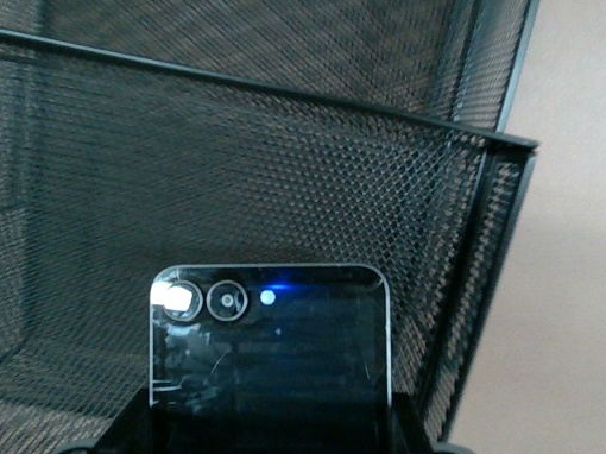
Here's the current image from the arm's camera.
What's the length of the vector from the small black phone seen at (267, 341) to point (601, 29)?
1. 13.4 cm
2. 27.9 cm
2.
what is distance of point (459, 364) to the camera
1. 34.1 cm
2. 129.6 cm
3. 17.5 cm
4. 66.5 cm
3.
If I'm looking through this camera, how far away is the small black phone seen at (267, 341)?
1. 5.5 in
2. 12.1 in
1.
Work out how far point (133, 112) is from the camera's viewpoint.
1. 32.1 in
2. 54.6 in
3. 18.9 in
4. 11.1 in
4.
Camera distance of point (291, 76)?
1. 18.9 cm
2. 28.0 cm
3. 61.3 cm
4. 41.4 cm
2.
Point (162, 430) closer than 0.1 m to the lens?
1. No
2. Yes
1.
